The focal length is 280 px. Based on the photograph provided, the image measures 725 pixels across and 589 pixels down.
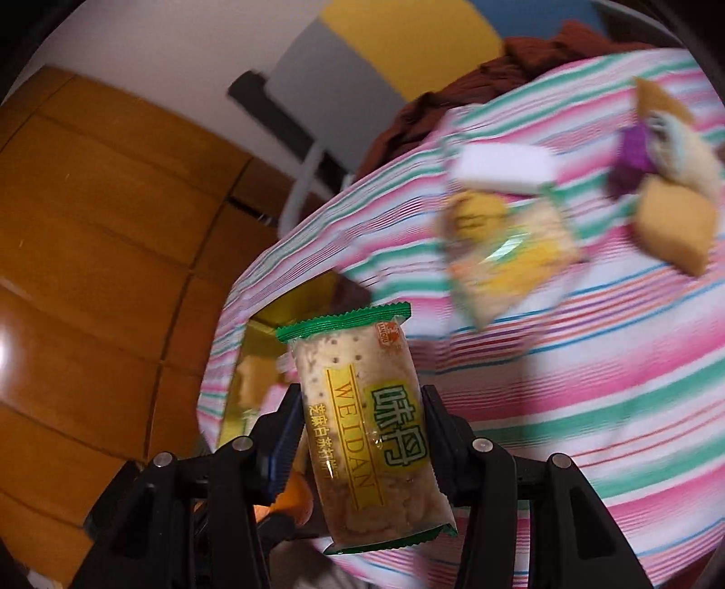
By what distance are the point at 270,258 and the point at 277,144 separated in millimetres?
956

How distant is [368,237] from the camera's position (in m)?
0.350

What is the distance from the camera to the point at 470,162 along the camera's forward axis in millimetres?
219

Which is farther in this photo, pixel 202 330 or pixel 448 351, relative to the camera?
pixel 202 330

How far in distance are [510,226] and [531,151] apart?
0.112 metres

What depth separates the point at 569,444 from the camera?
0.118m

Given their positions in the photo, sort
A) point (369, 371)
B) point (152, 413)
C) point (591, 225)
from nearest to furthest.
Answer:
point (369, 371)
point (591, 225)
point (152, 413)

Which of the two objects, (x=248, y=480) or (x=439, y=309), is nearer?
(x=248, y=480)

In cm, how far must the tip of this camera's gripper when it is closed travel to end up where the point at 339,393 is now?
2.6

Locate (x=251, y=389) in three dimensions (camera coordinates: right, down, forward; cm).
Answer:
(-16.1, 10.8, 37.8)

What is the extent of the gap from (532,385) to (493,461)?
0.107m

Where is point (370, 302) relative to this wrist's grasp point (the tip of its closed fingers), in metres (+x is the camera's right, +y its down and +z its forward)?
(0.009, -0.051, 0.173)

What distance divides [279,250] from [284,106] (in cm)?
66.0

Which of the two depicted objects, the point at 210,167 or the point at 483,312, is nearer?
the point at 483,312

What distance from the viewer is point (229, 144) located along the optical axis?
3.794ft

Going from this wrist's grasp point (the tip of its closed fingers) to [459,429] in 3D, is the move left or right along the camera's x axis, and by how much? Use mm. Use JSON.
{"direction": "right", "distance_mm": 34}

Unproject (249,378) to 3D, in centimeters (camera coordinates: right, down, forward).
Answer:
(-16.6, 9.4, 38.5)

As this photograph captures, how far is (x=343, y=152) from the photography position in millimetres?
920

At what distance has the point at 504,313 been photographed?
186 mm

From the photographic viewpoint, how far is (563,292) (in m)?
0.156

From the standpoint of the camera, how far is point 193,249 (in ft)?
3.188

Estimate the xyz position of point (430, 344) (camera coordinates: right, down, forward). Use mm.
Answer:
(60, 25, 234)

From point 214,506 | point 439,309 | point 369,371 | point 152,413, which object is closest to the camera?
point 214,506

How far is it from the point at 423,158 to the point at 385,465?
38.7 centimetres

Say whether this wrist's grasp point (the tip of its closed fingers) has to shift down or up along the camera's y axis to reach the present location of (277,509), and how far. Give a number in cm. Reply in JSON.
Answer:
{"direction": "down", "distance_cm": 7.2}

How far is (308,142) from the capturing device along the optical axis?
3.243 feet

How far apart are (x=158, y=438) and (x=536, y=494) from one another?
1.072 meters
